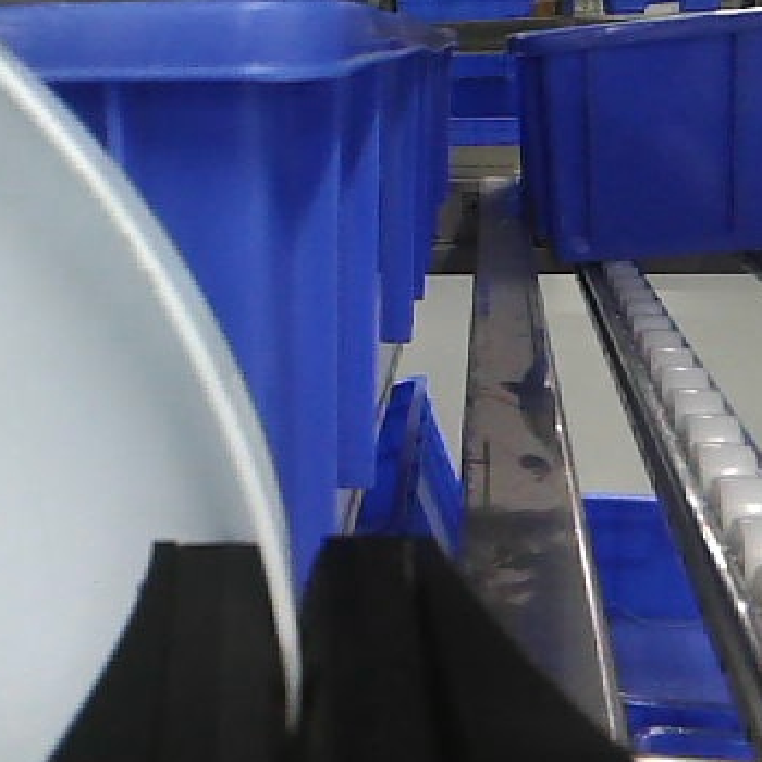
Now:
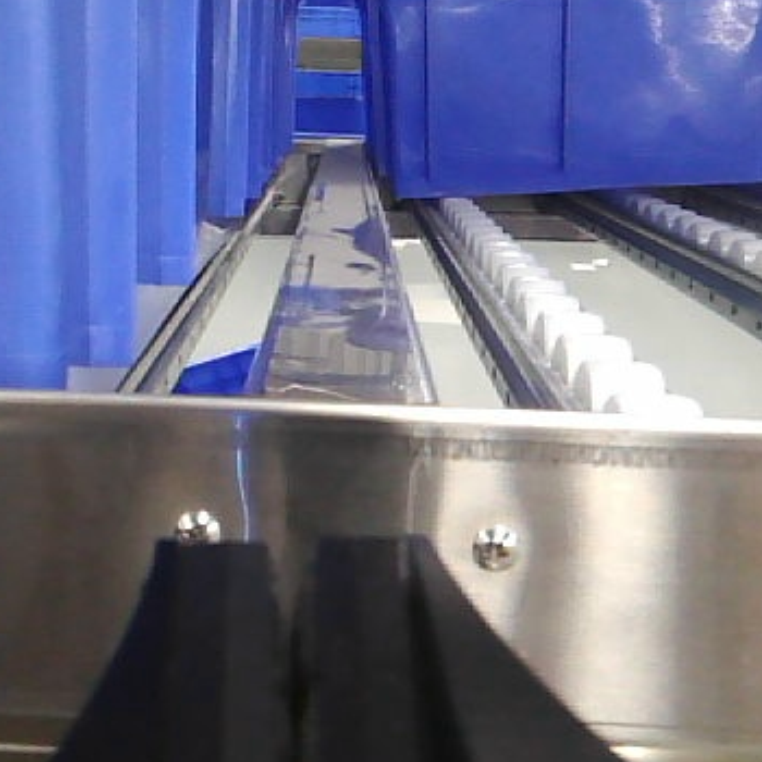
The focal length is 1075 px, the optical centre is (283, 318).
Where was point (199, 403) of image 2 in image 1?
hidden
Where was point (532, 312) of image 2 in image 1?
[704, 470]
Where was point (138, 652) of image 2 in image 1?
on the gripper
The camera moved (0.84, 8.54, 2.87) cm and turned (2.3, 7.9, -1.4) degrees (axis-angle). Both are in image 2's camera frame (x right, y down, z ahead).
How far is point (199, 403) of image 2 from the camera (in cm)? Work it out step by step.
Match in image 1: hidden, so can't triangulate
Depth ≈ 20.6 cm
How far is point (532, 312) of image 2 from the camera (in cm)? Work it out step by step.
Match in image 1: (704, 470)
Lens distortion: small
Corrected for the turn = (704, 470) rotated by (-2.3, -7.9, 1.4) degrees = (539, 515)
Disparity in y = 515 - 312 = 203 px
Pixels from centre = 515 - 318 = 197 px
Depth = (focal length × move down - pixels from centre × move ahead) / disparity = (1075 × 8.54 - 197 × 2.87) / 203 = (9180.5 - 565.39) / 203 = 8615.11 / 203 = 42.4 cm
